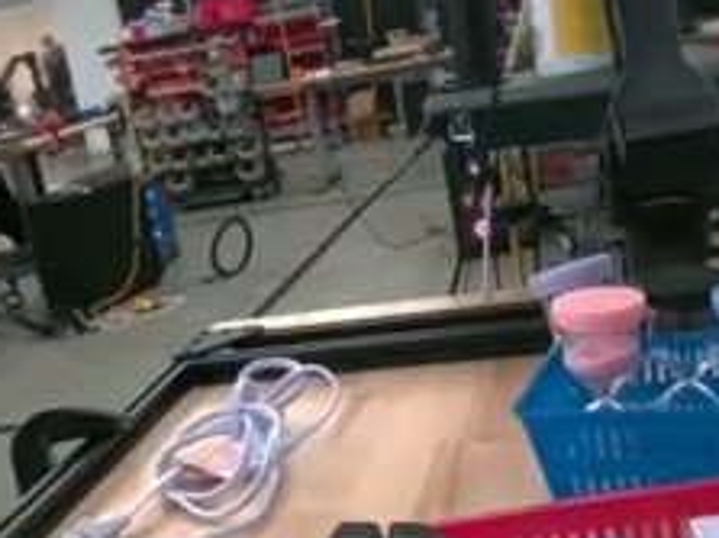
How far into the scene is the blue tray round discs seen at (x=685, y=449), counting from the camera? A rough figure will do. The blue tray round discs seen at (x=685, y=449) sits about 0.47 m away.
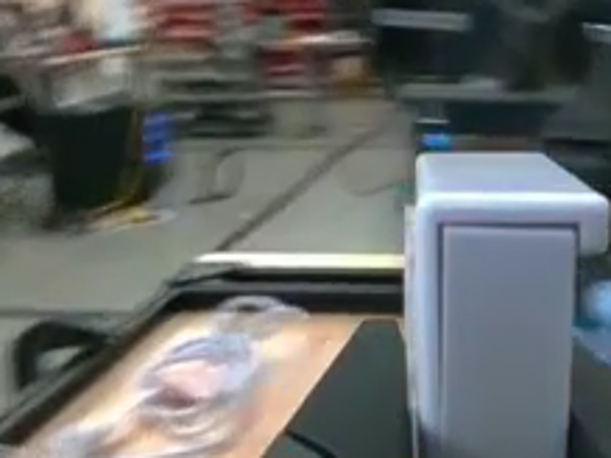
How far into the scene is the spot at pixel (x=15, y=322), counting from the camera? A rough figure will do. The spot at pixel (x=15, y=322) sits about 3.28 m away.
